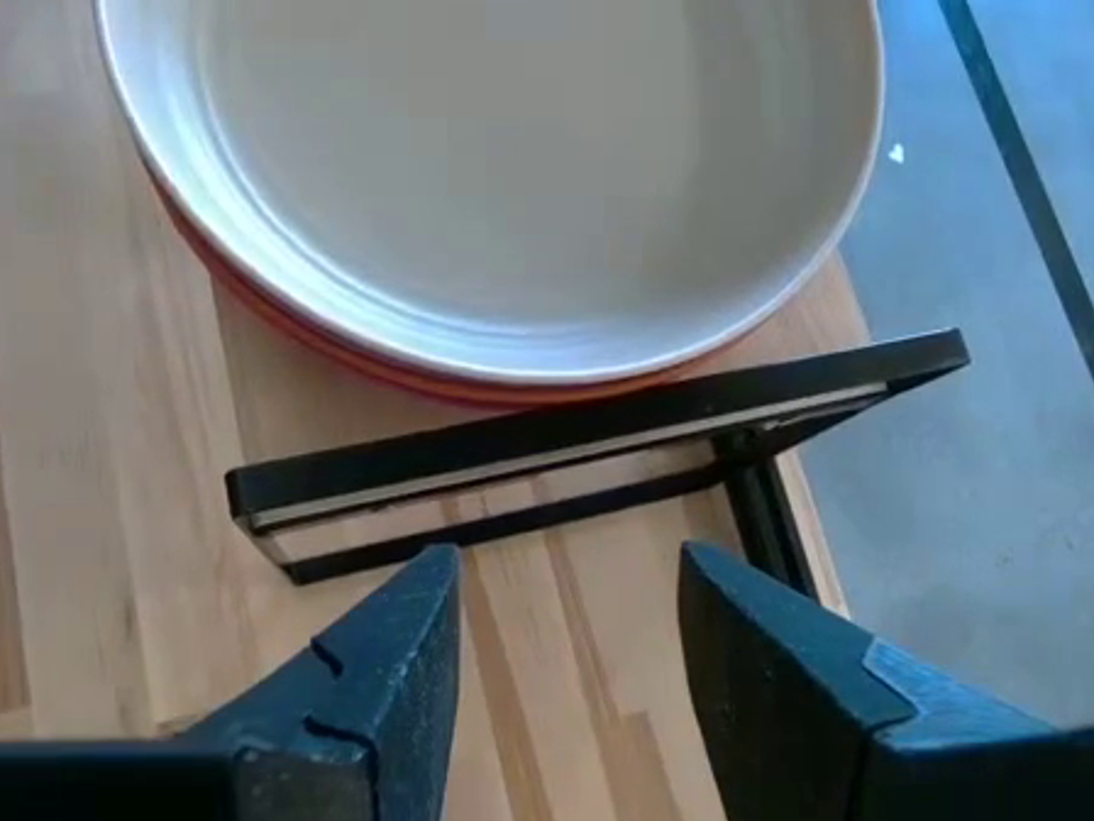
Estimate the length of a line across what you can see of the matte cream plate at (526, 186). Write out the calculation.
Real size ≈ 16.8 cm
Opposite edges: (169, 193), (860, 193)
Apparent size = 860 − 169 = 691 px
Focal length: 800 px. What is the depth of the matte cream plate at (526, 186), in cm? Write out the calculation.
Depth = focal length × real size / apparent size = 800 × 16.8 / 691 = 19.5 cm
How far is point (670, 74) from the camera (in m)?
0.23
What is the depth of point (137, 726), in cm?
32.0
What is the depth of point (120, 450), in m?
0.34
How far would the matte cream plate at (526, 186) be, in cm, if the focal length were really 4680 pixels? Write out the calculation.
Depth = focal length × real size / apparent size = 4680 × 16.8 / 691 = 113.8 cm
